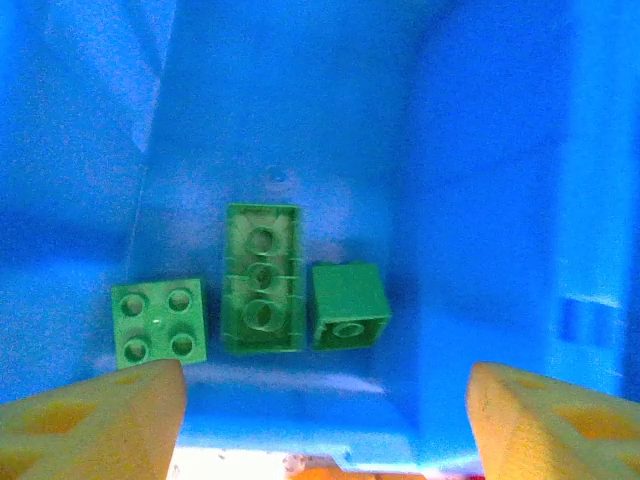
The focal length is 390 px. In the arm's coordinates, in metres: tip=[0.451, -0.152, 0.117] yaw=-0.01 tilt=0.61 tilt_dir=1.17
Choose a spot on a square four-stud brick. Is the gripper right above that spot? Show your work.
Square four-stud brick: at (161, 323)
Where the gripper would land: (281, 334)
Offset right in the image ≈ -0.047 m
Offset up in the image ≈ 0.007 m
Image right, in the arm's axes = (cos(yaw), sin(yaw)) = (cos(-0.01), sin(-0.01)) = (1.000, -0.010)
Image up, in the arm's axes = (-sin(yaw), cos(yaw)) = (0.010, 1.000)
Move = offset right × image right + offset up × image up = -0.047 × (1.000, -0.010) + 0.007 × (0.010, 1.000) = (-0.047, 0.007) m
Target = tip + move = (0.451, -0.152) + (-0.047, 0.007) = (0.404, -0.145) m
Length of the move = √((-0.047)² + 0.007²) = 0.048 m
Lined up (within 0.02 m)? 0.048 ≥ 0.02, so no
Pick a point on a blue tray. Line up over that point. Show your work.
Blue tray: at (480, 200)
Where the gripper would land: (281, 334)
Offset right in the image ≈ 0.062 m
Offset up in the image ≈ 0.052 m
Image right, in the arm's axes = (cos(yaw), sin(yaw)) = (cos(-0.01), sin(-0.01)) = (1.000, -0.010)
Image up, in the arm's axes = (-sin(yaw), cos(yaw)) = (0.010, 1.000)
Move = offset right × image right + offset up × image up = 0.062 × (1.000, -0.010) + 0.052 × (0.010, 1.000) = (0.063, 0.051) m
Target = tip + move = (0.451, -0.152) + (0.063, 0.051) = (0.514, -0.101) m
Length of the move = √(0.063² + 0.051²) = 0.081 m
Lined up before moving (within 0.02 m)? 0.081 ≥ 0.02, so no
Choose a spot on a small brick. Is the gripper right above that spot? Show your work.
Small brick: at (349, 306)
Where the gripper would land: (281, 334)
Offset right in the image ≈ 0.029 m
Offset up in the image ≈ 0.011 m
Image right, in the arm's axes = (cos(yaw), sin(yaw)) = (cos(-0.01), sin(-0.01)) = (1.000, -0.010)
Image up, in the arm's axes = (-sin(yaw), cos(yaw)) = (0.010, 1.000)
Move = offset right × image right + offset up × image up = 0.029 × (1.000, -0.010) + 0.011 × (0.010, 1.000) = (0.029, 0.011) m
Target = tip + move = (0.451, -0.152) + (0.029, 0.011) = (0.480, -0.141) m
Length of the move = √(0.029² + 0.011²) = 0.031 m
Lined up (within 0.02 m)? 0.031 ≥ 0.02, so no
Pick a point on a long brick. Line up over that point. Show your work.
Long brick: at (263, 278)
Where the gripper would land: (281, 334)
Offset right in the image ≈ -0.008 m
Offset up in the image ≈ 0.023 m
Image right, in the arm's axes = (cos(yaw), sin(yaw)) = (cos(-0.01), sin(-0.01)) = (1.000, -0.010)
Image up, in the arm's axes = (-sin(yaw), cos(yaw)) = (0.010, 1.000)
Move = offset right × image right + offset up × image up = -0.008 × (1.000, -0.010) + 0.023 × (0.010, 1.000) = (-0.008, 0.023) m
Target = tip + move = (0.451, -0.152) + (-0.008, 0.023) = (0.443, -0.129) m
Length of the move = √((-0.008)² + 0.023²) = 0.024 m
Lined up before moving (within 0.02 m)? 0.024 ≥ 0.02, so no
